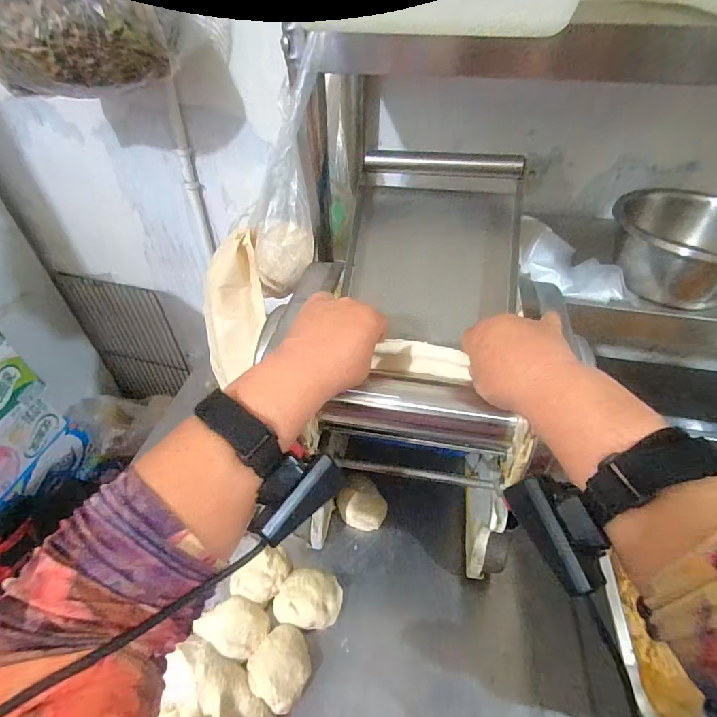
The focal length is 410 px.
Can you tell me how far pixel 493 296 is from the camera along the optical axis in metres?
0.445

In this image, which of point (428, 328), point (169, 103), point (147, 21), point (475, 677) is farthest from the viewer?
point (169, 103)

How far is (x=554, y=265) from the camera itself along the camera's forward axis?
54.4 cm

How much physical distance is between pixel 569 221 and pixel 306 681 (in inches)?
31.91

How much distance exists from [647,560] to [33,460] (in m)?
1.032

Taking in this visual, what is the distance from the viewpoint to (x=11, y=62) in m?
0.543

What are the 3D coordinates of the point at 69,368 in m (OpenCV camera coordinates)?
(-0.815, 0.028, 1.152)

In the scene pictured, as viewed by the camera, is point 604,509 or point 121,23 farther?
point 121,23

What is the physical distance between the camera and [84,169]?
0.882m

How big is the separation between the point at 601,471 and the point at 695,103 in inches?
25.10

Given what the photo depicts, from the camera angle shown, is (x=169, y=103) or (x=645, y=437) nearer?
(x=645, y=437)

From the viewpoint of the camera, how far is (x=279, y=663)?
18.28 inches

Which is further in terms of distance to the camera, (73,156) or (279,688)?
(73,156)

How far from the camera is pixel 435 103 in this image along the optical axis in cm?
65.6

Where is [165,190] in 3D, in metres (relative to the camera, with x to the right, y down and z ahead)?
(-0.402, -0.350, 0.853)

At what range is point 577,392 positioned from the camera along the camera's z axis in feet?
0.829

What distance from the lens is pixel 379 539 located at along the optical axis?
1.961 ft

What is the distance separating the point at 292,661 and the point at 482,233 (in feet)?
1.786

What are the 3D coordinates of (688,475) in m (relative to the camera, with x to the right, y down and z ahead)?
(0.167, 0.059, 0.207)

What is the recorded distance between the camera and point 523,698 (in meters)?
0.481

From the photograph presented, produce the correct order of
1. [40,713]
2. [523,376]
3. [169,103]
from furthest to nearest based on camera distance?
[169,103] → [523,376] → [40,713]

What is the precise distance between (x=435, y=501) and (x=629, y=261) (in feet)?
1.402

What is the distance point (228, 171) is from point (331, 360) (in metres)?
0.664
